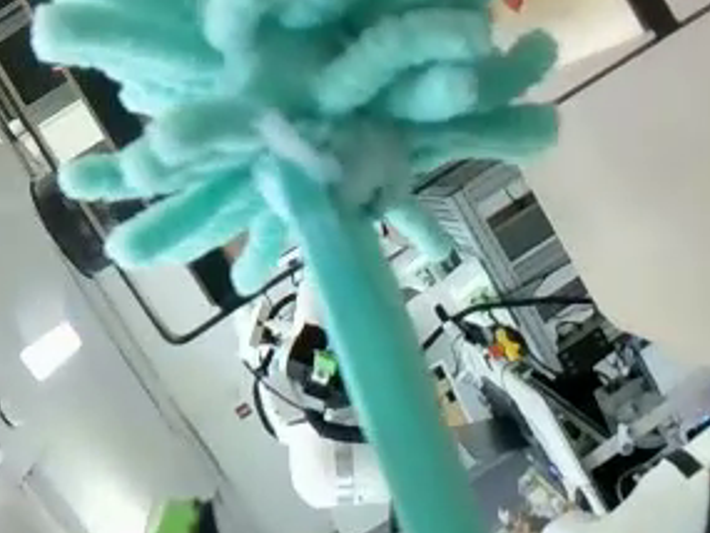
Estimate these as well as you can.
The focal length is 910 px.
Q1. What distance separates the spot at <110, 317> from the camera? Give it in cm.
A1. ~588 centimetres.

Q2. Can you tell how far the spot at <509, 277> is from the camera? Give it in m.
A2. ~2.41 metres.

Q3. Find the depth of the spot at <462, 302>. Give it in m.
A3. ~2.60 metres.

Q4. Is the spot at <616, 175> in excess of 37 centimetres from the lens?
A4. Yep.

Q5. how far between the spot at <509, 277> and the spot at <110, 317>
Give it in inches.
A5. ~159 inches.

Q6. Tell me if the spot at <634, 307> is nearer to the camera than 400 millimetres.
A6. Nope.

